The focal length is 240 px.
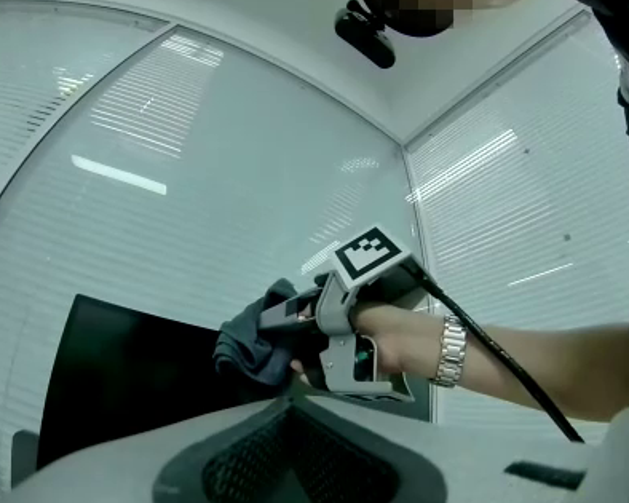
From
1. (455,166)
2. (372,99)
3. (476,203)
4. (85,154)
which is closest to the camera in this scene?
(85,154)

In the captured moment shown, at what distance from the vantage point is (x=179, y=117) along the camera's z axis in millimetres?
579

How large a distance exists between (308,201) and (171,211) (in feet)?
1.274

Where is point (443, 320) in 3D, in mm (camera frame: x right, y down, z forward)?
(111, 56, 192)

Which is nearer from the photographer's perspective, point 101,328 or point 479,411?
point 101,328

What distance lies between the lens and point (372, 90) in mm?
1437

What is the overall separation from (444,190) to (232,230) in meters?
0.923

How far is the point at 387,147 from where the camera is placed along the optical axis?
1.209 m

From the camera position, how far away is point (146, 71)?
22.59 inches

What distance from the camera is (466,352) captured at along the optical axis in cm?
16.5

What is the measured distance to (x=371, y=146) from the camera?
1.110 metres

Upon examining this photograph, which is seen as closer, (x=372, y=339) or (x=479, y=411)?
(x=372, y=339)

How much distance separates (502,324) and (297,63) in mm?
1386

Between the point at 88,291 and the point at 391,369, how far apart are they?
19.67 inches

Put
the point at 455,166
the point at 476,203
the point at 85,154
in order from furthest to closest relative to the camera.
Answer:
the point at 455,166 → the point at 476,203 → the point at 85,154

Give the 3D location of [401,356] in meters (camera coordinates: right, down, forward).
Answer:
(0.077, 0.089, 0.193)

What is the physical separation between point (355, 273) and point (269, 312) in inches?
4.61

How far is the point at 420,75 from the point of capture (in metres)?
1.334

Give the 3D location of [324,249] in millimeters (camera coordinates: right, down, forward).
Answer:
(30, -5, 683)

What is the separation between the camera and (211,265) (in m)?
0.481

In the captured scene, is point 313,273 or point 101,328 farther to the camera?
point 313,273

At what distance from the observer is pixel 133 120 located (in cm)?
49.4

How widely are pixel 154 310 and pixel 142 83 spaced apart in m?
0.685
